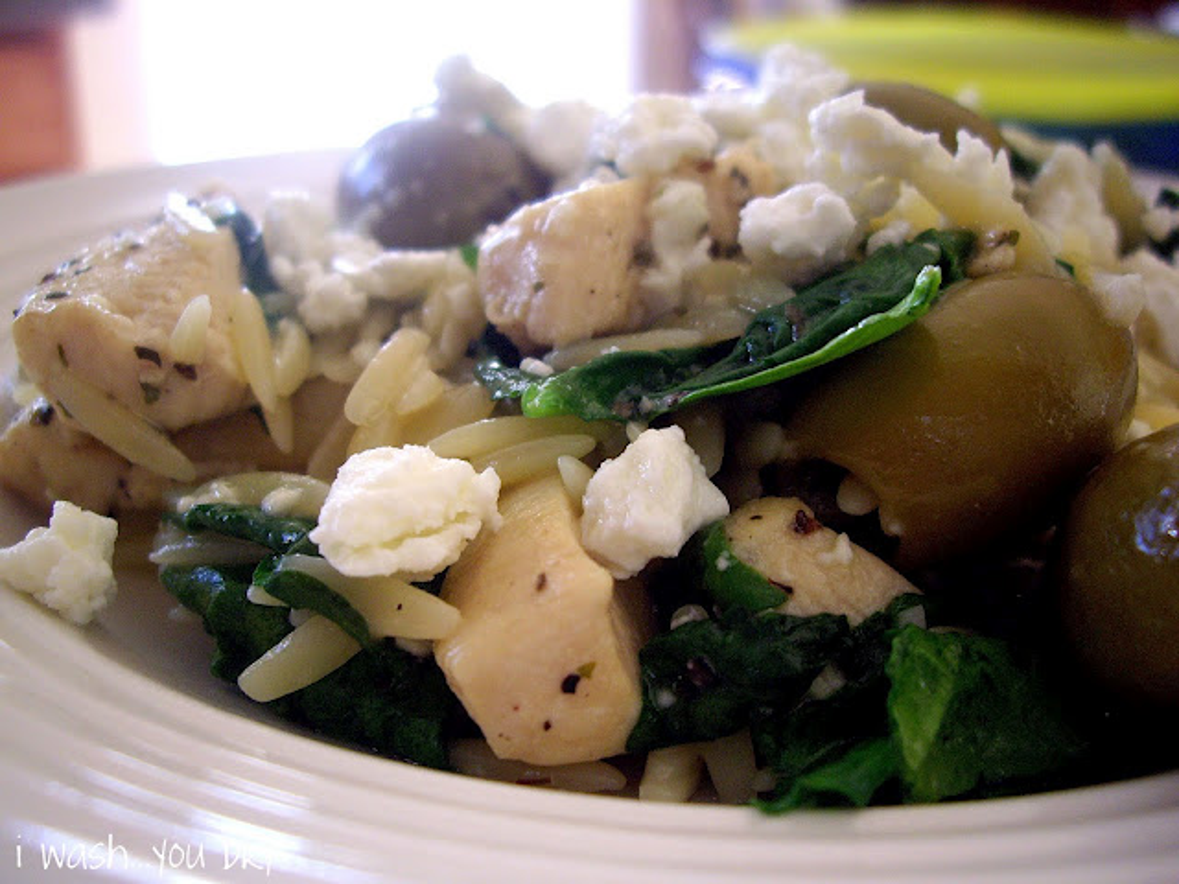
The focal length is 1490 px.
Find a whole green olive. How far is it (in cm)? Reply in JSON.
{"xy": [977, 411], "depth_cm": 11.7}
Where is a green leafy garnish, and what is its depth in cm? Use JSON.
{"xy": [763, 341], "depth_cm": 12.5}
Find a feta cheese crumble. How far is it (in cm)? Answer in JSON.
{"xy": [404, 512], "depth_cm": 11.1}
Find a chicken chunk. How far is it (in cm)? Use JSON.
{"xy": [542, 638], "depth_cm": 11.0}
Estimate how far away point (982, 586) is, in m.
0.13
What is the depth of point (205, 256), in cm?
13.6
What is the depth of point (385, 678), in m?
0.12
